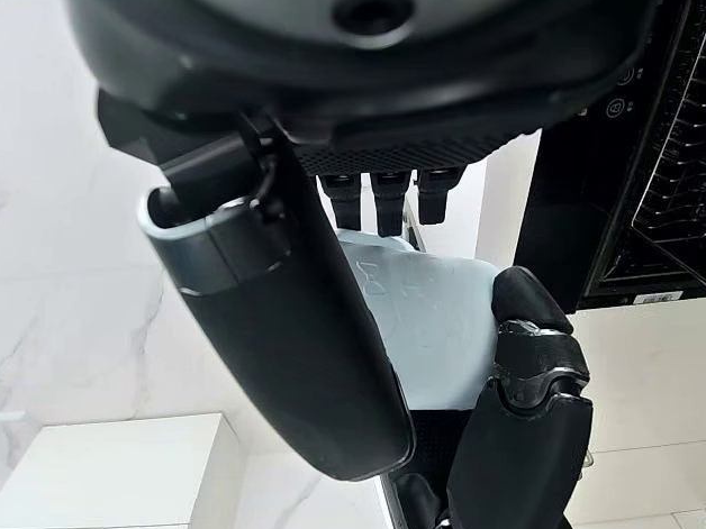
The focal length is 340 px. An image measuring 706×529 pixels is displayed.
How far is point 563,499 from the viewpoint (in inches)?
4.44

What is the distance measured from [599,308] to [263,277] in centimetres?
50.7

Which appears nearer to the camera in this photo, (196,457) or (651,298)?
(651,298)

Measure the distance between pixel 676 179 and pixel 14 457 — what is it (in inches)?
65.98

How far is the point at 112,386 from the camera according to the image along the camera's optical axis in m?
0.895

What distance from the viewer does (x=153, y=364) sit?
2.811ft

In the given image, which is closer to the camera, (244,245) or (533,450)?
(244,245)

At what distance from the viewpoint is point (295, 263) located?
2.44 inches

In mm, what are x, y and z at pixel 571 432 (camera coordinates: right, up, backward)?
(72, -56, -110)

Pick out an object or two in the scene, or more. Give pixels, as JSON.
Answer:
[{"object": "cup", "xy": [433, 322]}]

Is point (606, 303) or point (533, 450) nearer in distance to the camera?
point (533, 450)

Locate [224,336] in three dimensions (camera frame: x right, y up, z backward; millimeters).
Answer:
(-25, -14, -66)

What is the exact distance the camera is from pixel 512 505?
11.7cm

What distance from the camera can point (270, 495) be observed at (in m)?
0.923

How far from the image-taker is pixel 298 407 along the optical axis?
0.074 metres

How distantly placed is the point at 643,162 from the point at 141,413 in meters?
1.197

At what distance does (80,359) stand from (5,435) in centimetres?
45.3

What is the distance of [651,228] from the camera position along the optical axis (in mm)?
387
